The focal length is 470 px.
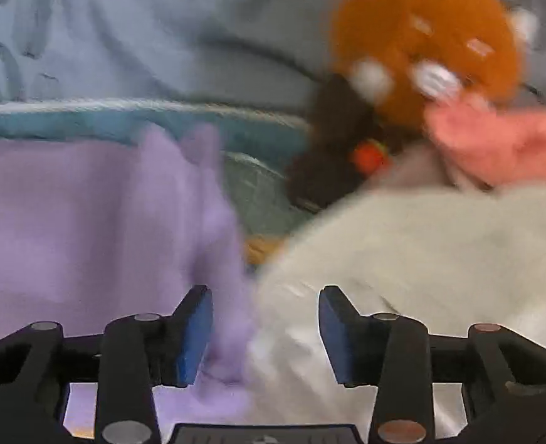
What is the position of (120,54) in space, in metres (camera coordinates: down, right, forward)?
(-0.170, -0.158, 0.439)

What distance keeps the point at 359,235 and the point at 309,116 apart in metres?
0.113

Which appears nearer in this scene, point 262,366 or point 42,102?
point 262,366

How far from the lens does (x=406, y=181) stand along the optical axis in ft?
1.040

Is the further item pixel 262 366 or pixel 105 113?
pixel 105 113

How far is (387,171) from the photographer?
32.4 cm

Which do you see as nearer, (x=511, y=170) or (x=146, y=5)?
(x=511, y=170)

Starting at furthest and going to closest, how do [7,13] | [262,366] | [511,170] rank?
[7,13], [511,170], [262,366]

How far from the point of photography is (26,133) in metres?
0.422

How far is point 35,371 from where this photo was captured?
7.1 cm

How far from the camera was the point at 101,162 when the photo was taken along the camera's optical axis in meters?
0.372

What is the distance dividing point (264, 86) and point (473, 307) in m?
0.315

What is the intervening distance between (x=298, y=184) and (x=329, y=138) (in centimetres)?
4.6

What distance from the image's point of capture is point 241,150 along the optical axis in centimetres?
44.3

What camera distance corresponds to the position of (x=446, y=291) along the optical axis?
239 mm

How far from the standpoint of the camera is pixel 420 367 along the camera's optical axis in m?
0.077

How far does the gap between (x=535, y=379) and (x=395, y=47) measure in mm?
264

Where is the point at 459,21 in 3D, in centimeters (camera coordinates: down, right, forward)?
(-13.4, 12.8, 27.7)

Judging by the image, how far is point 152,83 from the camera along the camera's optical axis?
45.0 cm

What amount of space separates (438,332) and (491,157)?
0.444 feet

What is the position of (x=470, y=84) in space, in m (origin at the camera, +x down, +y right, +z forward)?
(-0.093, 0.136, 0.290)

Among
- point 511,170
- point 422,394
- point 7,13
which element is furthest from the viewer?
point 7,13

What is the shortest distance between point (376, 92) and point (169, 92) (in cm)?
23.0
